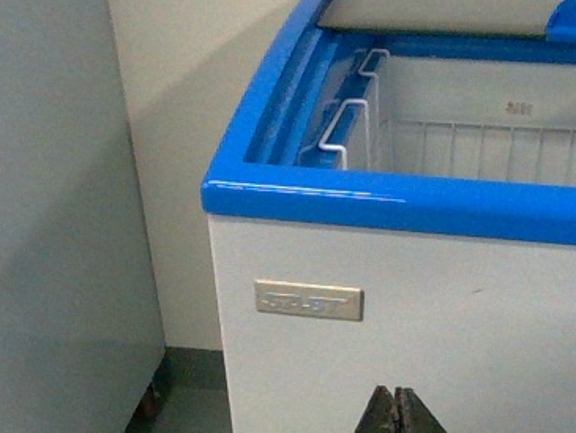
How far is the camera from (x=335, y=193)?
0.37 m

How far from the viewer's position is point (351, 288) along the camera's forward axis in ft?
1.30

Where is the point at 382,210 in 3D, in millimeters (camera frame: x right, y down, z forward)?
(55, -3, 364)

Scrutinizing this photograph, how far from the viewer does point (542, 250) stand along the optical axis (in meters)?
0.35

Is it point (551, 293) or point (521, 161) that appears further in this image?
point (521, 161)

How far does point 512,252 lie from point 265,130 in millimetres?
187

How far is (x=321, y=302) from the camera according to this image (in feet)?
1.34

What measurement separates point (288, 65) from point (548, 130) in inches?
19.20

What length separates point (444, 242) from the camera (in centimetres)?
36.7

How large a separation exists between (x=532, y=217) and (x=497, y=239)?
24mm

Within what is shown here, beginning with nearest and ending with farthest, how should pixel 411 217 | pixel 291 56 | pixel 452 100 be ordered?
pixel 411 217, pixel 291 56, pixel 452 100

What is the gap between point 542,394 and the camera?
39.8 centimetres

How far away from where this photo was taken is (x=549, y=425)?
1.335 feet

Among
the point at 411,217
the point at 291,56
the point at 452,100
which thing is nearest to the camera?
the point at 411,217

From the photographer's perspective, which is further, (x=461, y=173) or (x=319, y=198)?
(x=461, y=173)

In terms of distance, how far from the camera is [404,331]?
40.2cm

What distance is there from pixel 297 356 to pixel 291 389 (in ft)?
0.10

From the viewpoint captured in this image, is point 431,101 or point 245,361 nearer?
point 245,361

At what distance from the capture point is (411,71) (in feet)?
2.76

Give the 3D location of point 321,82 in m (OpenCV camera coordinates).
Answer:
(0.029, -0.110, 0.537)

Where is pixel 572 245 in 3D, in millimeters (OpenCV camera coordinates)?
(163, 16, 349)

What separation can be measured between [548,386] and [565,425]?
0.04 meters
